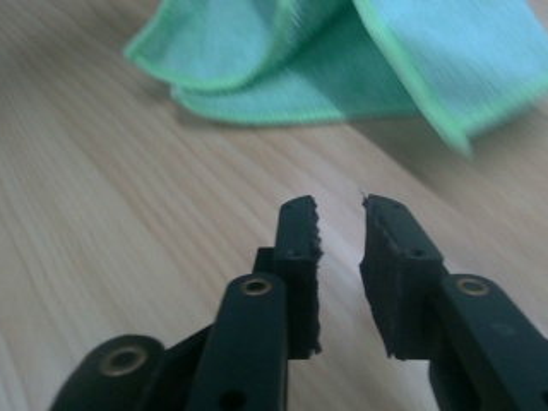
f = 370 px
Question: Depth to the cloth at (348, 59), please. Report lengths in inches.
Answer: 7.1

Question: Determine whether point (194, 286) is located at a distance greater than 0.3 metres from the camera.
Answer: No

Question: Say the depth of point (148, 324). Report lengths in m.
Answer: 0.141

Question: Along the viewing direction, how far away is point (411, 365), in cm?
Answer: 11.5

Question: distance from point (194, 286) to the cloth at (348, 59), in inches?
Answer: 5.0

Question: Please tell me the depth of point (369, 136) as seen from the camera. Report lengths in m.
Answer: 0.162

